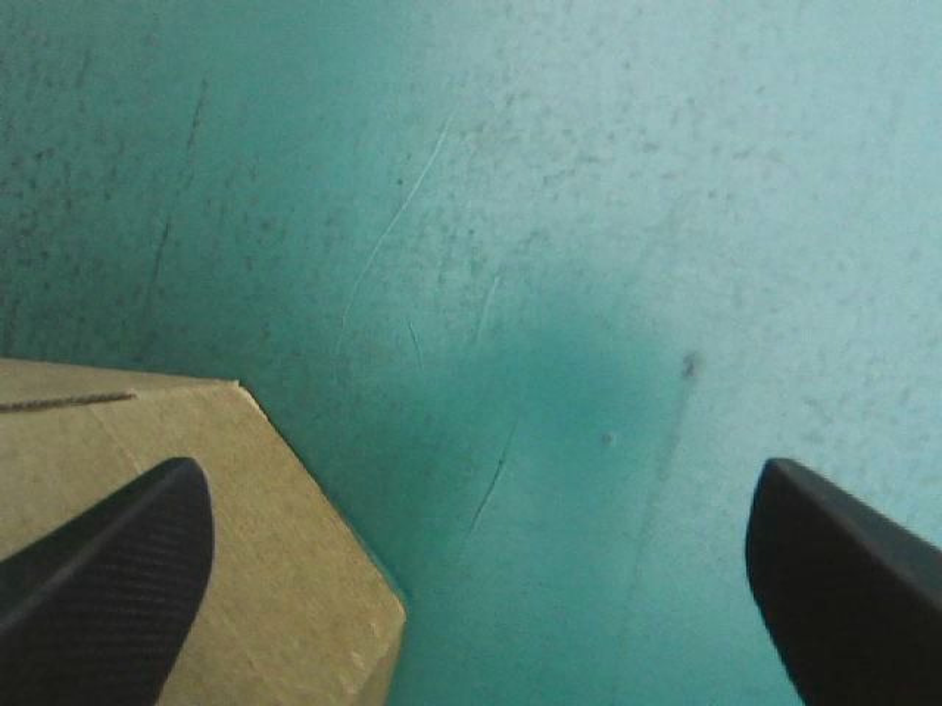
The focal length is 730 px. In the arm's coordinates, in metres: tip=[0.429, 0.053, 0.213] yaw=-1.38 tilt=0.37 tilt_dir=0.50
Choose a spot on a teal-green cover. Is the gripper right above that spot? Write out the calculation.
Teal-green cover: pixel (589, 221)
Where the gripper would land: (517, 408)
Offset right in the picture ≈ 0.024 m
Offset up in the picture ≈ 0.065 m
Picture right, in the arm's axes = (cos(yaw), sin(yaw)) = (cos(-1.38), sin(-1.38)) = (0.190, -0.982)
Picture up, in the arm's axes = (-sin(yaw), cos(yaw)) = (0.982, 0.190)
Move = offset right * picture right + offset up * picture up = 0.024 * (0.190, -0.982) + 0.065 * (0.982, 0.190) = (0.068, -0.011) m
New position = tip + move = (0.429, 0.053) + (0.068, -0.011) = (0.497, 0.042) m
Length of the move = sqrt(0.068^2 + (-0.011)^2) = 0.069 m
Lined up (within 0.02 m)? 0.069 >= 0.02, so no
